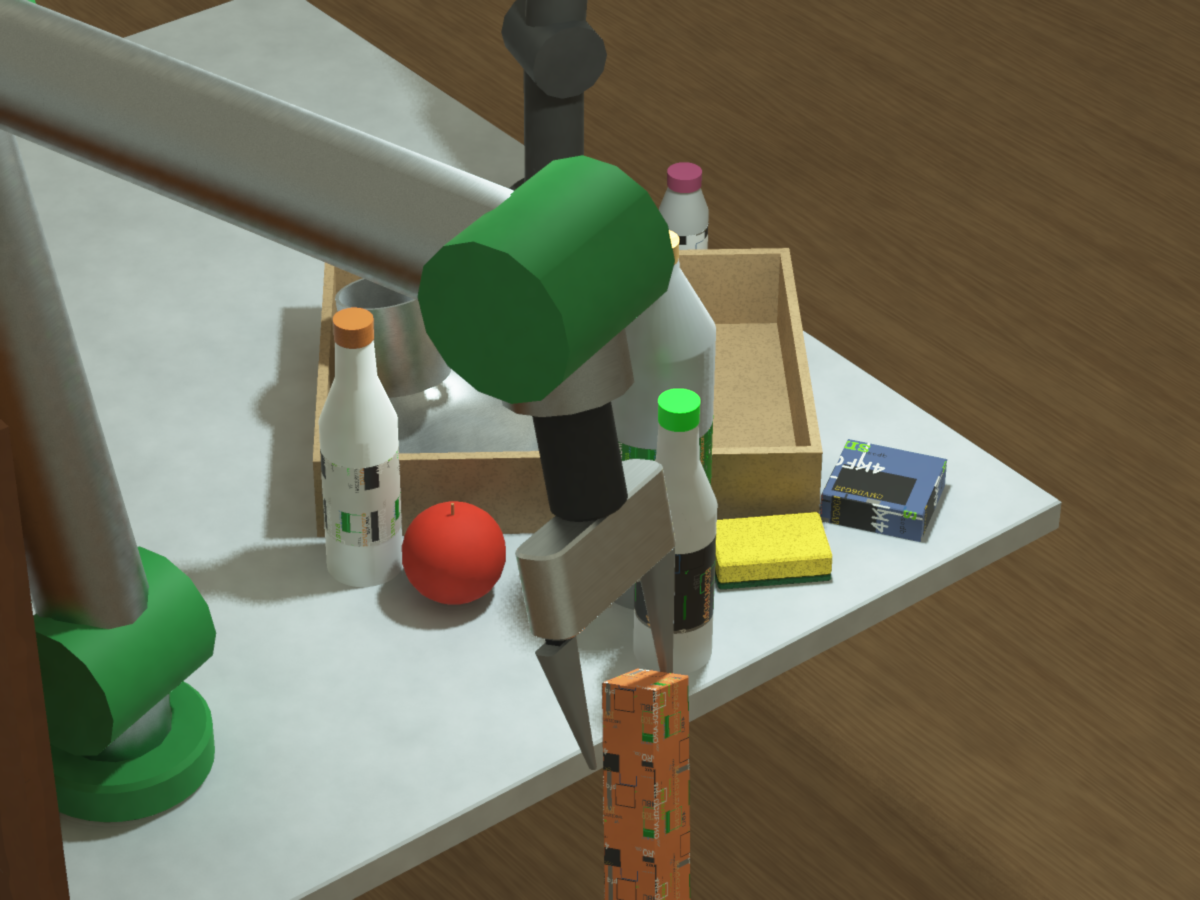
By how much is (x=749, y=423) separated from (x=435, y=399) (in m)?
0.264

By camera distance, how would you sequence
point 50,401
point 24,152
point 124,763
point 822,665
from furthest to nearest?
1. point 822,665
2. point 24,152
3. point 124,763
4. point 50,401

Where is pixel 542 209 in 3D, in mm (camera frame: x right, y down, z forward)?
(-33, -137, 1773)

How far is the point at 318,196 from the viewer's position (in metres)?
1.819

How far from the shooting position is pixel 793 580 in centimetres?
242.7

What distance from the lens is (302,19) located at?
124.99 inches

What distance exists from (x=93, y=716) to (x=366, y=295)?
0.545 m

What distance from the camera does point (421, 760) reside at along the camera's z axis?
7.416 feet

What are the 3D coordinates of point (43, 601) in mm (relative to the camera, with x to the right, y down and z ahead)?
(-383, 104, 2140)

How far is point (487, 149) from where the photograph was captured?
9.732 feet

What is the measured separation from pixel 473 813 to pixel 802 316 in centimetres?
183.2

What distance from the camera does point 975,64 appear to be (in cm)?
450.9

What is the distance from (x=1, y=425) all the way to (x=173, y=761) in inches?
19.60

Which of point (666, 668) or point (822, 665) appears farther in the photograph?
point (822, 665)

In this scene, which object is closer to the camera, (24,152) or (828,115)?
(24,152)

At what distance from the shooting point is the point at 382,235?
1.805m

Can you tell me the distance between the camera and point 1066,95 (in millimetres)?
4438

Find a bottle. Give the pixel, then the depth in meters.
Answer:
(360, 462), 2.353 meters
